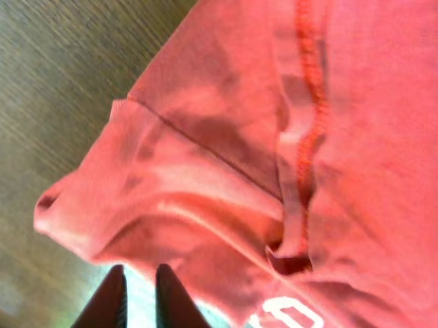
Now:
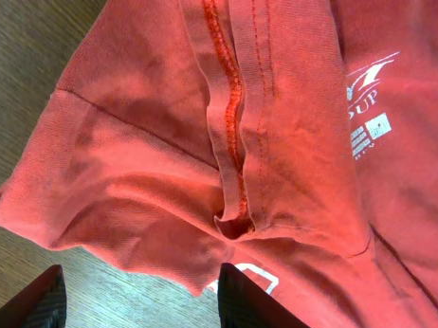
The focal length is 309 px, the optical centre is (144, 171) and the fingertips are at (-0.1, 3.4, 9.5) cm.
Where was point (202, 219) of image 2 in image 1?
[252, 249]
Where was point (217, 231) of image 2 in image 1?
[267, 264]
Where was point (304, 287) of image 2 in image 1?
out of view
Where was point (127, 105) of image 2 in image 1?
[195, 122]
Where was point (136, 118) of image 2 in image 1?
[204, 137]
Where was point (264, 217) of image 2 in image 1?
[323, 259]
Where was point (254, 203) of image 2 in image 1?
[316, 242]
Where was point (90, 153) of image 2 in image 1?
[149, 167]
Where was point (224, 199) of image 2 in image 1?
[283, 234]
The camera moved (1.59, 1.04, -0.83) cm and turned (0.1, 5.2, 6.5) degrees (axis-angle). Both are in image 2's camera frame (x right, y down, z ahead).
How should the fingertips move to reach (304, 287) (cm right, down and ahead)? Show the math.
Same point in image 1: out of view, so can't triangulate
Depth ~ 20.6 cm
Right of the camera = (x - centre x) * depth / focal length = (304 - 144) * 20.6 / 309 = 10.7 cm
Down from the camera = (y - centre y) * depth / focal length = (287 - 171) * 20.6 / 309 = 7.7 cm
From the fingertips = (right, down, depth) - fingertips = (10.7, 7.7, 20.6) - (-0.1, 3.4, 9.5) = (10.8, 4.3, 11.1) cm
Between the fingers? no
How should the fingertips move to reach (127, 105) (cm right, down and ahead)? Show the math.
Same point in image 1: (195, 122)
Lens distortion: small
With the camera's turn undone = (195, 122) rotated by (-0.1, -5.2, -6.5) degrees = (161, 119)
Shift in x = 161 - 127 = 34 px
Pixels from centre = 161 - 144 = 17 px
Depth = (focal length * move right - pixels from centre * move ahead) / shift = (309 * 1.59 - 17 * (-0.83)) / 34 = (491.31 - (-14.11)) / 34 = 505.42 / 34 = 14.9 cm
Right of the camera = (x - centre x) * depth / focal length = (127 - 144) * 14.9 / 309 = -0.8 cm
Down from the camera = (y - centre y) * depth / focal length = (105 - 171) * 14.9 / 309 = -3.2 cm
From the fingertips = (right, down, depth) - fingertips = (-0.8, -3.2, 14.9) - (-0.1, 3.4, 9.5) = (-0.7, -6.6, 5.4) cm
Between the fingers? no
